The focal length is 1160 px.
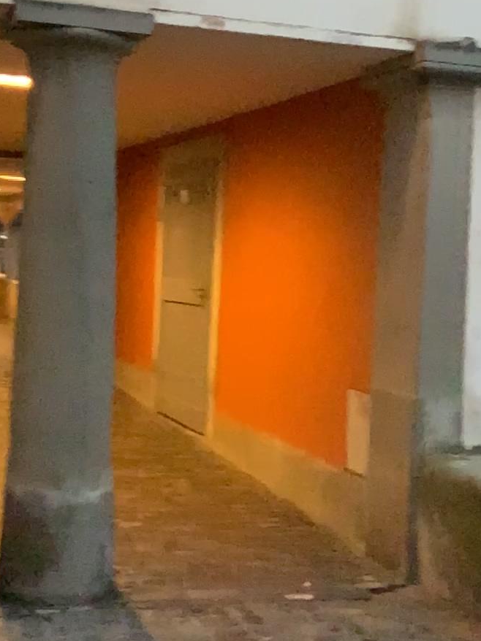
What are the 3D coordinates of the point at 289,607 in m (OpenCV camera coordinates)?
(0.19, 1.10, 4.46)

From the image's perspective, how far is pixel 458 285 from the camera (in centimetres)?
491

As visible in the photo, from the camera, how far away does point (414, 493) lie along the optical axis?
187 inches

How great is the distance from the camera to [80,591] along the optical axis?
4.43 m

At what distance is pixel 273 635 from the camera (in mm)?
4176

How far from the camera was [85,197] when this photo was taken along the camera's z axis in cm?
440

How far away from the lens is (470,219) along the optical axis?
16.0ft

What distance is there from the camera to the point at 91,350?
14.5 ft

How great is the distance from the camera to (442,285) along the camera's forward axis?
4.91 metres

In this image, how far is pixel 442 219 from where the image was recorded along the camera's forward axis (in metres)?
4.89

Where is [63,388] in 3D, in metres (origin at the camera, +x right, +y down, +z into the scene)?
(-0.66, 0.26, 4.40)
